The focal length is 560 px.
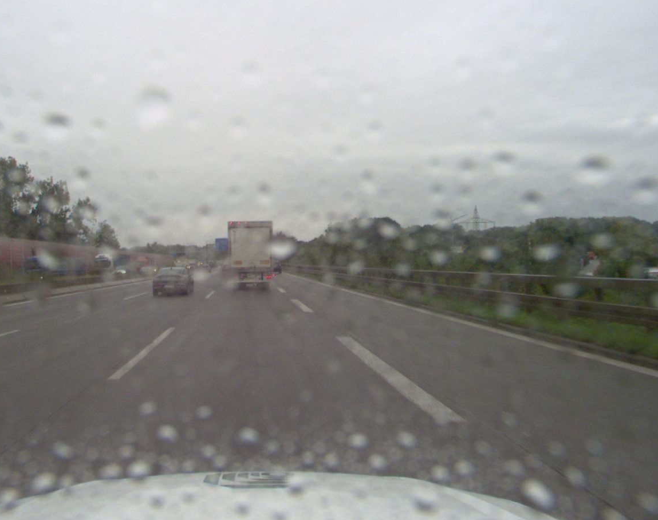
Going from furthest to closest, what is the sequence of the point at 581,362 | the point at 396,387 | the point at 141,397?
the point at 581,362
the point at 396,387
the point at 141,397

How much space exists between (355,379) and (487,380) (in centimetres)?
166

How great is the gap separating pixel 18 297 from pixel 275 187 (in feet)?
47.7

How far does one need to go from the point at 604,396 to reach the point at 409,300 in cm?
1450

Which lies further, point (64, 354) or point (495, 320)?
point (495, 320)

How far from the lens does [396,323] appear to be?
46.3 ft

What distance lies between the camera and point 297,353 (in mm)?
9499

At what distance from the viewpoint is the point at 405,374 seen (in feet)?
25.8

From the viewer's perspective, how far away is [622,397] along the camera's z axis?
6692mm

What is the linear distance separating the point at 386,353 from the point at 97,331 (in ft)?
23.0

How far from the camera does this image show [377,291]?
1042 inches

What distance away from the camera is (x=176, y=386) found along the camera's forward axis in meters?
6.84

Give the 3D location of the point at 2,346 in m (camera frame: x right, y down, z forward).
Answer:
(-6.49, 1.69, 10.09)

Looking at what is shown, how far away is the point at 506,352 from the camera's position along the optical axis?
9810mm

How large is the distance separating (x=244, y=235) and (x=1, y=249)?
49703 millimetres

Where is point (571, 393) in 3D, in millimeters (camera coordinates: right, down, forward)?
(2655, 1500, 6825)

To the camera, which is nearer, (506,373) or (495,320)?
(506,373)

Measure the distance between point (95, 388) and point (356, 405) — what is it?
3.25 meters

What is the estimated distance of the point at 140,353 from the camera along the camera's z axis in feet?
30.4

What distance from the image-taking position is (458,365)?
860 centimetres

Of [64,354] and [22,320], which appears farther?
[22,320]

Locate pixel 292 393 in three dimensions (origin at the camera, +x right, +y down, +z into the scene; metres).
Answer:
(-0.48, 1.55, 6.54)

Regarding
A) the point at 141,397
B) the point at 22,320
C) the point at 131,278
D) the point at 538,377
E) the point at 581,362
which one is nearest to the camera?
the point at 141,397
